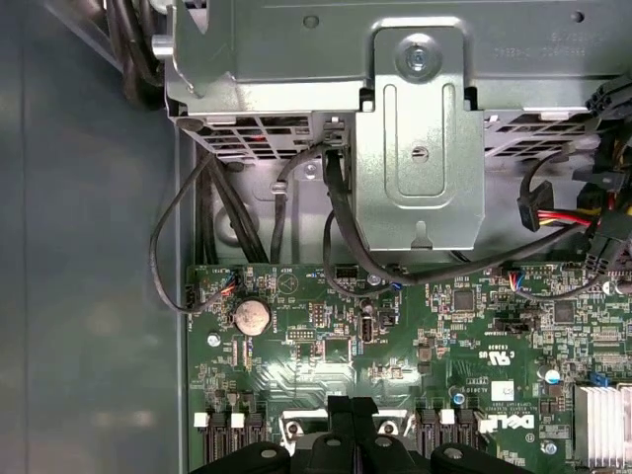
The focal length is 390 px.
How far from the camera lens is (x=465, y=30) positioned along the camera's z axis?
0.146m

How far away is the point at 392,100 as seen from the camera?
146 millimetres

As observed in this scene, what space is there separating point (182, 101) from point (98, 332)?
0.094 meters

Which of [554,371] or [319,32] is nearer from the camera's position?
[319,32]

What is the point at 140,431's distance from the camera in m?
0.178

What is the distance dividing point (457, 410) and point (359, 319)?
7.3 centimetres

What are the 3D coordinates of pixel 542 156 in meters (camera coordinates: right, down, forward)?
(0.135, -0.051, 0.230)

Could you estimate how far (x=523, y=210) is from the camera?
189 millimetres

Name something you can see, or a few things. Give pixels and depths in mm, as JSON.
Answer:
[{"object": "metal drive bracket", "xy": [420, 148], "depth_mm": 146}]

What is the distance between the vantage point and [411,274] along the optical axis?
0.700 feet

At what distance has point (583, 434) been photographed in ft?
0.719

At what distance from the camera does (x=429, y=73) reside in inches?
5.74

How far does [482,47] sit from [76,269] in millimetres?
168

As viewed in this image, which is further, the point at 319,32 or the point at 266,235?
the point at 266,235

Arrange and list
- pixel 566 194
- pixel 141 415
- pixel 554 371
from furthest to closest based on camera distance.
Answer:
pixel 566 194
pixel 554 371
pixel 141 415

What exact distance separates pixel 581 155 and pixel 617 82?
0.374ft

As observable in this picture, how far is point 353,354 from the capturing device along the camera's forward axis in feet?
0.749

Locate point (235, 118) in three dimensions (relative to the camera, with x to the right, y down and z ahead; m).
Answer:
(-0.032, -0.049, 0.154)
